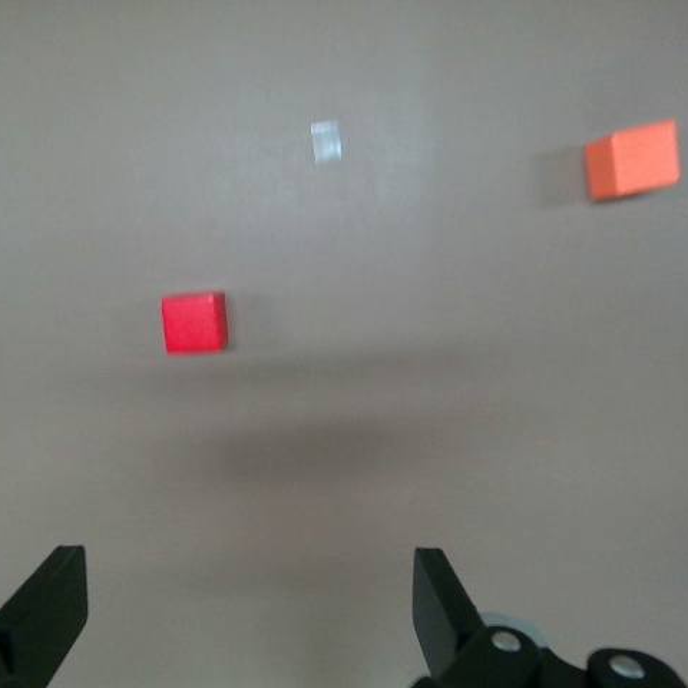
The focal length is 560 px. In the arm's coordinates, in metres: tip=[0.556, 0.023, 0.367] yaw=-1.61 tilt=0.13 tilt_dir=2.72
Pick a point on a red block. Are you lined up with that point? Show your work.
Red block: at (194, 321)
Spot straight below the gripper: (295, 332)
Offset right in the picture: about -0.088 m
Offset up in the picture: about 0.019 m
Picture right, in the arm's axes = (cos(yaw), sin(yaw)) = (cos(-1.61), sin(-1.61)) = (-0.039, -0.999)
Picture up, in the arm's axes = (-sin(yaw), cos(yaw)) = (0.999, -0.039)
Move = offset right * picture right + offset up * picture up = -0.088 * (-0.039, -0.999) + 0.019 * (0.999, -0.039) = (0.022, 0.087) m
Goal = tip + move = (0.556, 0.023) + (0.022, 0.087) = (0.578, 0.110) m
Length of the move = sqrt(0.022^2 + 0.087^2) = 0.090 m
Lined up (within 0.02 m)? 0.090 >= 0.02, so no
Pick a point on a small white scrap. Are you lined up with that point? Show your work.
Small white scrap: at (326, 132)
Spot straight below the gripper: (295, 332)
Offset right in the picture: about 0.030 m
Offset up in the picture: about 0.182 m
Picture right, in the arm's axes = (cos(yaw), sin(yaw)) = (cos(-1.61), sin(-1.61)) = (-0.039, -0.999)
Picture up, in the arm's axes = (-sin(yaw), cos(yaw)) = (0.999, -0.039)
Move = offset right * picture right + offset up * picture up = 0.030 * (-0.039, -0.999) + 0.182 * (0.999, -0.039) = (0.181, -0.037) m
Goal = tip + move = (0.556, 0.023) + (0.181, -0.037) = (0.737, -0.014) m
Length of the move = sqrt(0.181^2 + (-0.037)^2) = 0.185 m
Lined up (within 0.02 m)? 0.185 >= 0.02, so no
